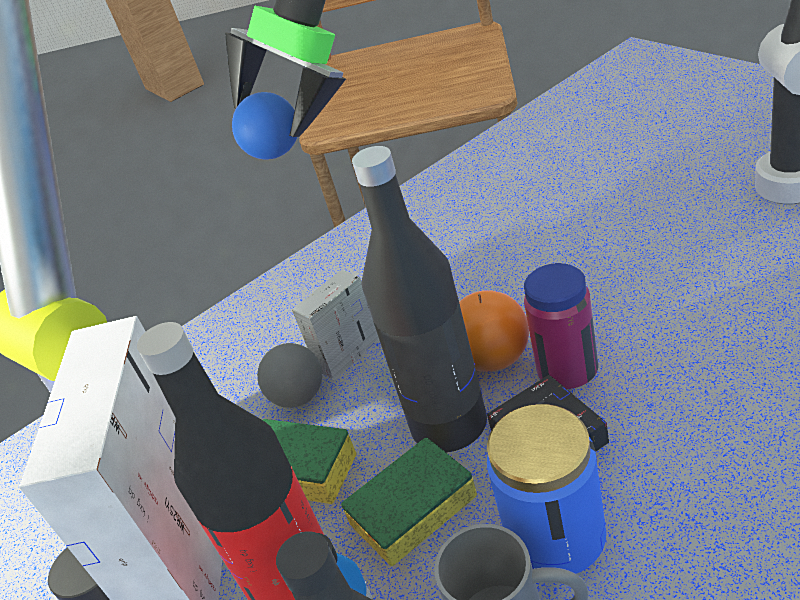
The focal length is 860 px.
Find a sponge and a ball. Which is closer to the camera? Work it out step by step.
Sponge: at (409, 500), depth: about 73.2 cm
Ball: at (289, 375), depth: about 85.5 cm
Comparison: 73.2 < 85.5
Closer: sponge
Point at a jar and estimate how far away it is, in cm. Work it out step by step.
Pixel: (548, 485)
Edges: (495, 497), (599, 483)
Size in pixels = sqrt((599 - 495)^2 + (497 - 483)^2) = 105 px
Physical size: about 7.7 cm
Depth = focal length * physical size / size in pixels = 860 * 7.7 / 105 = 63.1 cm
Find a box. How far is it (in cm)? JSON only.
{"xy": [337, 323], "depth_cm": 89.1}
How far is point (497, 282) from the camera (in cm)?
97.9
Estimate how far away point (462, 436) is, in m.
0.795
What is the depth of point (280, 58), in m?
3.297
